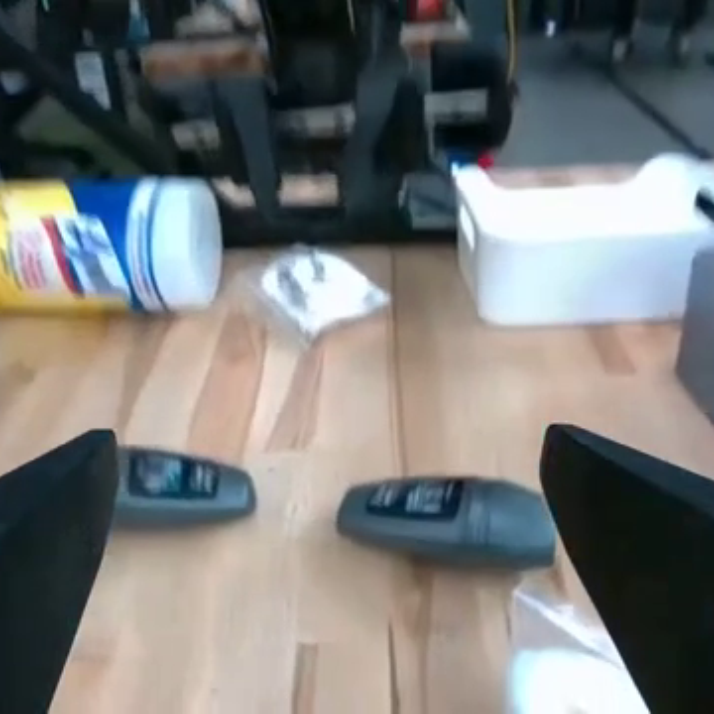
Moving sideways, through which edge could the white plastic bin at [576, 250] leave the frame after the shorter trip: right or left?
right
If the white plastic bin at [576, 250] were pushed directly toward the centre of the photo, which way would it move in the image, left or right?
left
